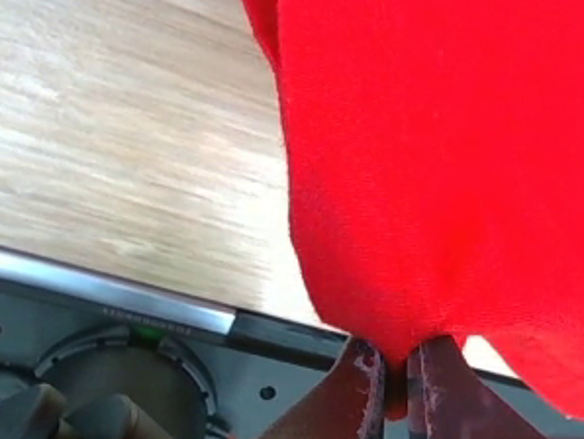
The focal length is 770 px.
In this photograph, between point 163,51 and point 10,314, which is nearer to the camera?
point 163,51

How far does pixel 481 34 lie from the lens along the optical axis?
10.51 inches

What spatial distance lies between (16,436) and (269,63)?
14.5 centimetres

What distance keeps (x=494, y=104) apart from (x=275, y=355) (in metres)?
0.129

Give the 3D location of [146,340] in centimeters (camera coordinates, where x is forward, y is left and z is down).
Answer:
(29.6, 5.3, 4.5)

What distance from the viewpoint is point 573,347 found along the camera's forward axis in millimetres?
301

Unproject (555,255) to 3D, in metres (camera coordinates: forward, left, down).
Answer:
(0.293, -0.104, 0.014)

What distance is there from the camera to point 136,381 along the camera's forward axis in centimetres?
26.5

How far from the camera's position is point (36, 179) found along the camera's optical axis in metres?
0.284

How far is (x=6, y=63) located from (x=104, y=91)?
31 mm

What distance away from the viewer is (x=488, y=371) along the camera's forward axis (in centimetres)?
31.8

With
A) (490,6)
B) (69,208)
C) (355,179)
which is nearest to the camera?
(355,179)

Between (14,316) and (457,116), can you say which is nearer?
(457,116)

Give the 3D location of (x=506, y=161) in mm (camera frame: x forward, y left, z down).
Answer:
(281, -80, -22)

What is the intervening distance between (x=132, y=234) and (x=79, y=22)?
2.95 inches

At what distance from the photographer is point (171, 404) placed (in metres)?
0.261

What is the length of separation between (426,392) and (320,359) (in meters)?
0.215

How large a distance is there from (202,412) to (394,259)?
140 mm

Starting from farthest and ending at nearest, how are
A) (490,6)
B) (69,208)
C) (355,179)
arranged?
(69,208), (490,6), (355,179)

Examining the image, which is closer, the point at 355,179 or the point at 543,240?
the point at 355,179

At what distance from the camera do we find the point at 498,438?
0.083 m

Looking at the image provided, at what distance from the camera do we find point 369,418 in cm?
9.2

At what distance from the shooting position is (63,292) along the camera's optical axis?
29.7 cm
